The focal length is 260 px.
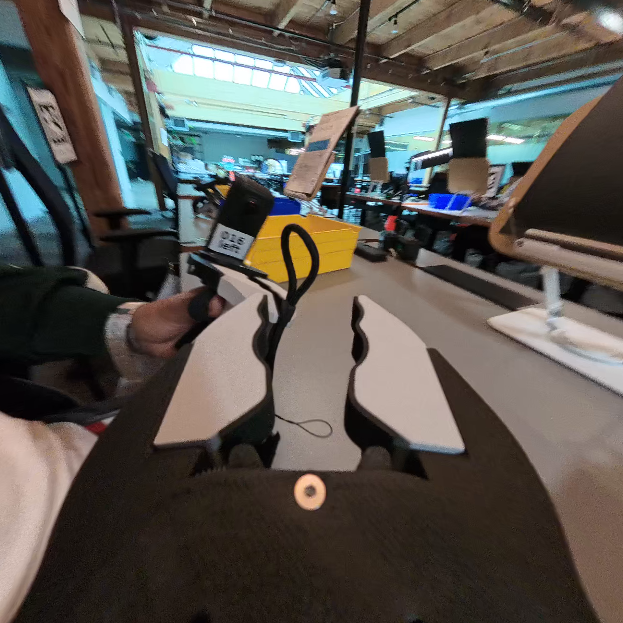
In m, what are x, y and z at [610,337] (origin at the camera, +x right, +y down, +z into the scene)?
(0.486, 0.043, 0.425)

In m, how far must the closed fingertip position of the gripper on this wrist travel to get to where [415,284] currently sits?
0.518

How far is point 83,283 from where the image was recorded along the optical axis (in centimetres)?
28.3

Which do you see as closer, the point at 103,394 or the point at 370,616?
the point at 370,616

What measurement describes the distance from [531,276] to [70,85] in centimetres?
398.9

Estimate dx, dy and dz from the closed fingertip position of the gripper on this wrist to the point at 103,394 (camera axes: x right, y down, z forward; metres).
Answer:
(-0.750, 0.305, 0.798)

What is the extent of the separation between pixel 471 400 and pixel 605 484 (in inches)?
10.83

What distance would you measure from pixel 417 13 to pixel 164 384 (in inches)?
274.12

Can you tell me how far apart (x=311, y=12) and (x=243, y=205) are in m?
6.530

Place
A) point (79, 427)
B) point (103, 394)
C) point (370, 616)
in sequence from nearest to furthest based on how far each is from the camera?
point (370, 616) < point (79, 427) < point (103, 394)

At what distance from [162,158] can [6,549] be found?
8.713 ft

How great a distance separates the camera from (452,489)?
0.055 metres

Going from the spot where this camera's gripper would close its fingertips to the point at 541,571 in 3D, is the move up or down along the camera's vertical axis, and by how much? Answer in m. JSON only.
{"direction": "down", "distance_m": 0.051}

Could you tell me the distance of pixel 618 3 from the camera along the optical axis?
99.15 inches

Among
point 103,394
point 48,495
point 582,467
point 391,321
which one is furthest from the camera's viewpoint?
point 103,394

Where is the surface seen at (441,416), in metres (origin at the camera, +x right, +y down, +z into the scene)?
(0.035, 0.028, 0.070)

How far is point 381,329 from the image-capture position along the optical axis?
0.102 metres

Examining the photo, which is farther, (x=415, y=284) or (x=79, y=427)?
(x=415, y=284)

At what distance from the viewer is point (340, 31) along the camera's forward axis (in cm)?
483.2

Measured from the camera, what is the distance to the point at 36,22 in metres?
1.142

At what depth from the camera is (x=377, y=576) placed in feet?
0.134

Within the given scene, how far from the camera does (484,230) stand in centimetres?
185.7

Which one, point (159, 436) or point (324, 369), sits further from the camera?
point (324, 369)

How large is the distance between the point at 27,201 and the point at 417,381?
6.263 metres

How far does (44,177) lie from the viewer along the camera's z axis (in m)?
0.878

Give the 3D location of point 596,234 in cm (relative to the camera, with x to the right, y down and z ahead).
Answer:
(34.6, -9.4, 31.8)

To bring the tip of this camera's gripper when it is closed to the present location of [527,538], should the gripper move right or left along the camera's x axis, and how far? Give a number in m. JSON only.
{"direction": "right", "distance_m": 0.040}
